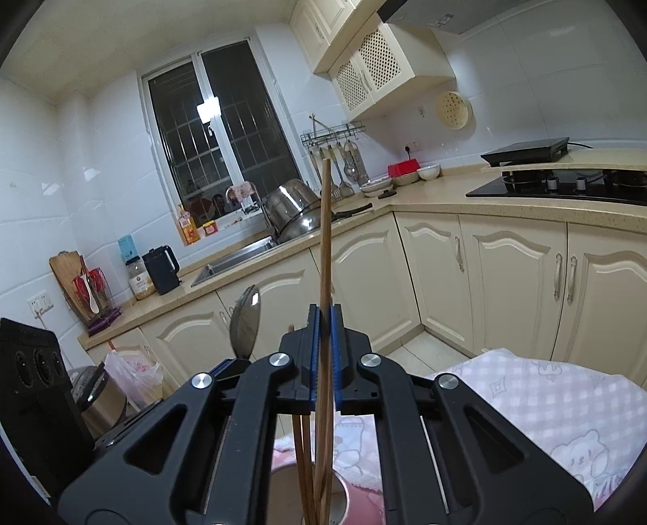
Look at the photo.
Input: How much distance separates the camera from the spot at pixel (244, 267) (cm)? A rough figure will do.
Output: 97 centimetres.
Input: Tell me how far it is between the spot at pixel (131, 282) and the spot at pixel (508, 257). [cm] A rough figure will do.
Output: 182 centimetres.
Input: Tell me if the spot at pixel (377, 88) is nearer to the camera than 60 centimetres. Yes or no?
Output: No.
